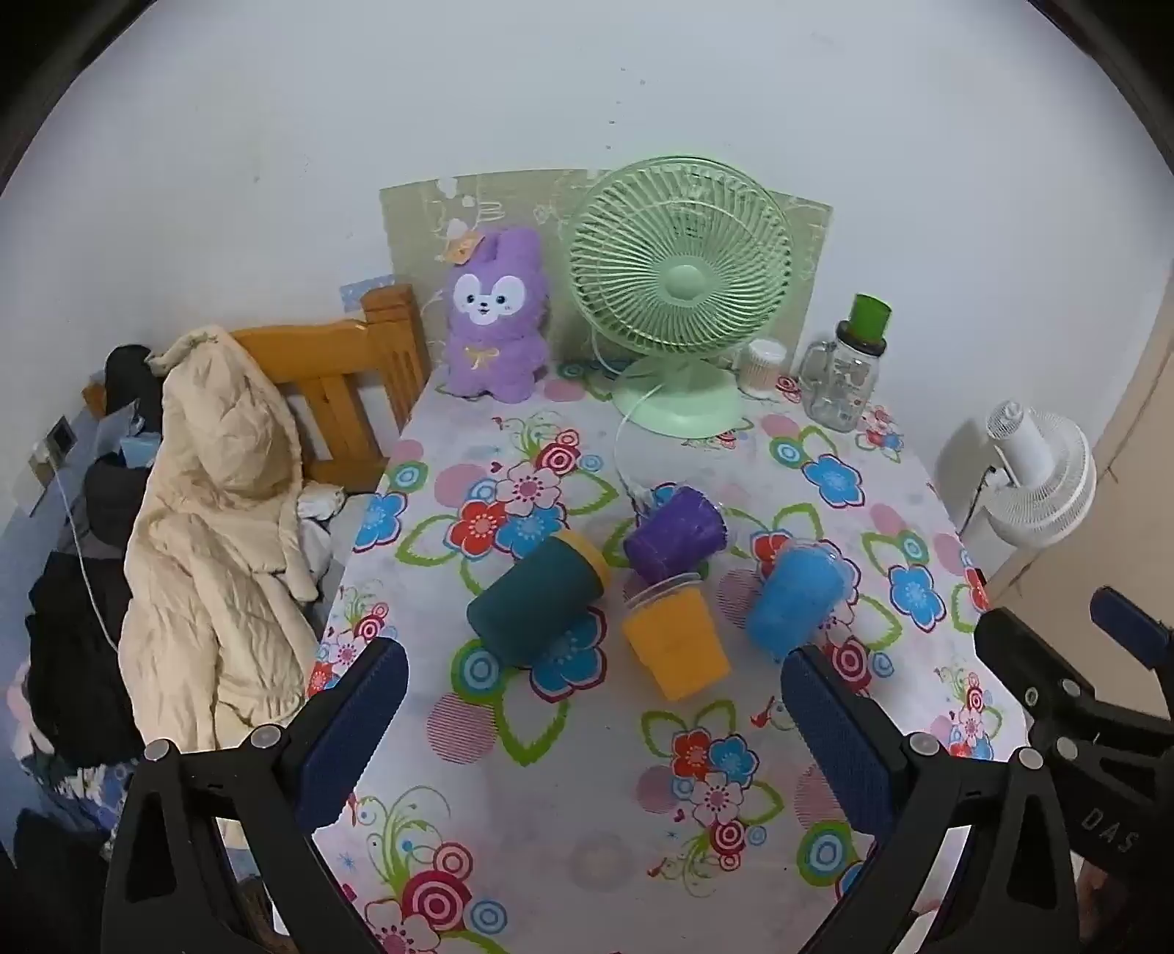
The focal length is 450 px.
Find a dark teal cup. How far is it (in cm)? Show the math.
Position in the image: (533, 605)
Edge pixels: (486, 648), (594, 547)
Size in the image = √((594 − 486)² + (648 − 547)²) = 148 px
True size ≈ 11.5 cm
Distance from the camera = focal length × true size ÷ size in the image = 450 × 11.5 ÷ 148 = 35.0 cm
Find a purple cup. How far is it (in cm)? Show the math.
Position in the image: (676, 532)
Edge pixels: (636, 572), (713, 504)
Size in the image = √((713 − 636)² + (572 − 504)²) = 103 px
True size ≈ 8.8 cm
Distance from the camera = focal length × true size ÷ size in the image = 450 × 8.8 ÷ 103 = 38.4 cm
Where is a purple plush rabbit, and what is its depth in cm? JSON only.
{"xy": [495, 315], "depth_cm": 50.0}
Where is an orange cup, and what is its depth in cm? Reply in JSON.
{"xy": [676, 642], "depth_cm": 30.6}
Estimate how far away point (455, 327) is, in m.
0.521
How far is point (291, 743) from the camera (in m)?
0.062
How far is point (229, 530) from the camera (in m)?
0.486
